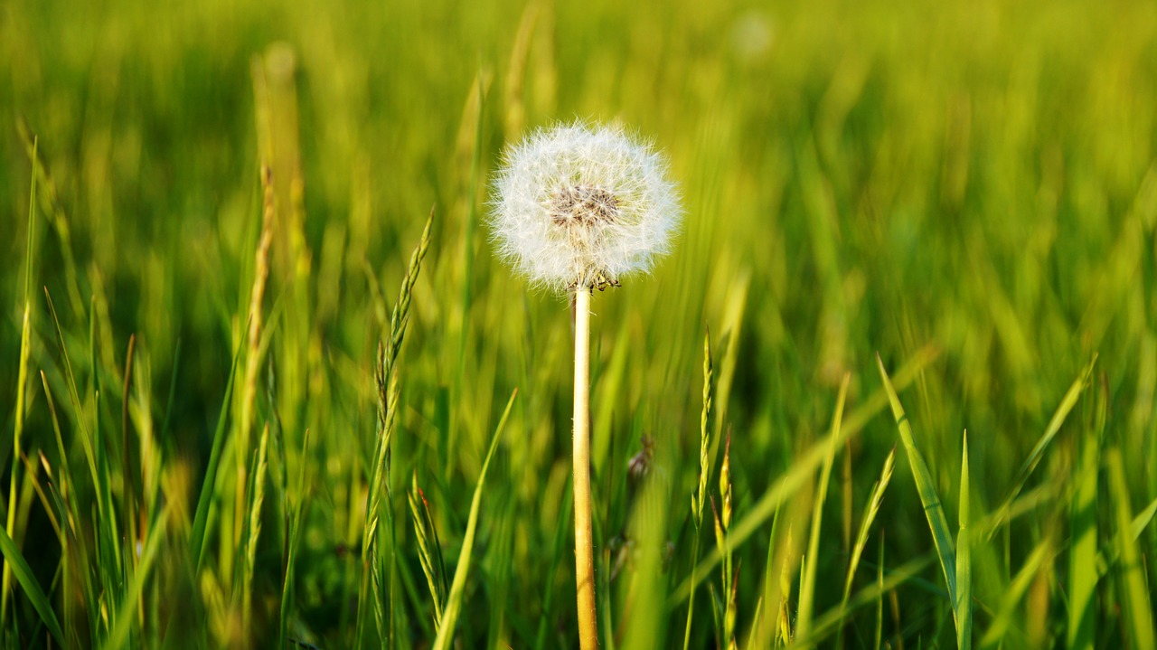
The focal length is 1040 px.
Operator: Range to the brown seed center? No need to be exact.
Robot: 9 in
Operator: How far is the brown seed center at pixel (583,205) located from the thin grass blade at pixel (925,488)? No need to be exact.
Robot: 4 in
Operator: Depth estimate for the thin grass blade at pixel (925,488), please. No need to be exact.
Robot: 9 in
